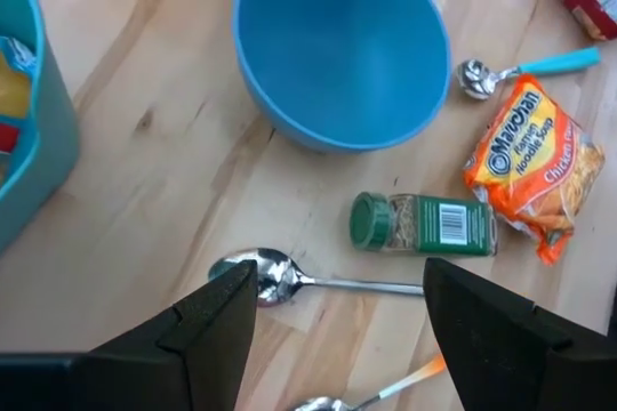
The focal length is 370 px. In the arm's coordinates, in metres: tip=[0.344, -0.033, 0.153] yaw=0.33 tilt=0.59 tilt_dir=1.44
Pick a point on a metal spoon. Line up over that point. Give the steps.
Metal spoon: pixel (281, 277)
Spot straight below the gripper: (259, 273)
Gap right in the image ≈ 0.015 m
Gap up in the image ≈ -0.004 m
Image right, in the arm's axes = (cos(yaw), sin(yaw)) = (cos(0.33), sin(0.33)) = (0.946, 0.324)
Image up, in the arm's axes = (-sin(yaw), cos(yaw)) = (-0.324, 0.946)
Move = gap right × image right + gap up × image up = 0.015 × (0.946, 0.324) + (-0.004) × (-0.324, 0.946) = (0.015, 0.001) m
New position = tip + move = (0.344, -0.033) + (0.015, 0.001) = (0.359, -0.032) m
Length of the move = √(0.015² + 0.001²) = 0.015 m
Lined up already (within 0.02 m)? 0.015 < 0.02, so yes
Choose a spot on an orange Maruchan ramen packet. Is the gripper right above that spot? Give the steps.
Orange Maruchan ramen packet: pixel (533, 167)
Spot straight below the gripper: (259, 273)
Gap right in the image ≈ 0.220 m
Gap up in the image ≈ 0.085 m
Image right, in the arm's axes = (cos(yaw), sin(yaw)) = (cos(0.33), sin(0.33)) = (0.946, 0.324)
Image up, in the arm's axes = (-sin(yaw), cos(yaw)) = (-0.324, 0.946)
Move = gap right × image right + gap up × image up = 0.220 × (0.946, 0.324) + 0.085 × (-0.324, 0.946) = (0.181, 0.152) m
New position = tip + move = (0.344, -0.033) + (0.181, 0.152) = (0.525, 0.119) m
Length of the move = √(0.181² + 0.152²) = 0.236 m
Lined up (within 0.02 m)? 0.236 ≥ 0.02, so no
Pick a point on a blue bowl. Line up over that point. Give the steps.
Blue bowl: pixel (345, 58)
Spot straight below the gripper: (259, 273)
Gap right in the image ≈ 0.067 m
Gap up in the image ≈ 0.174 m
Image right, in the arm's axes = (cos(yaw), sin(yaw)) = (cos(0.33), sin(0.33)) = (0.946, 0.324)
Image up, in the arm's axes = (-sin(yaw), cos(yaw)) = (-0.324, 0.946)
Move = gap right × image right + gap up × image up = 0.067 × (0.946, 0.324) + 0.174 × (-0.324, 0.946) = (0.007, 0.186) m
New position = tip + move = (0.344, -0.033) + (0.007, 0.186) = (0.351, 0.153) m
Length of the move = √(0.007² + 0.186²) = 0.186 m
Lined up already (within 0.02 m)? 0.186 ≥ 0.02, so no
